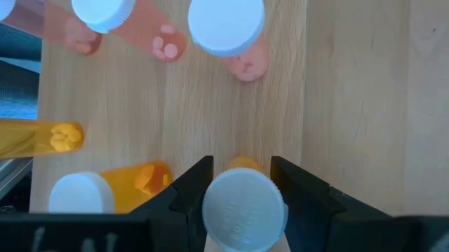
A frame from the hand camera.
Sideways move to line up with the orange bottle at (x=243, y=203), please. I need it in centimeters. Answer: left 0.4
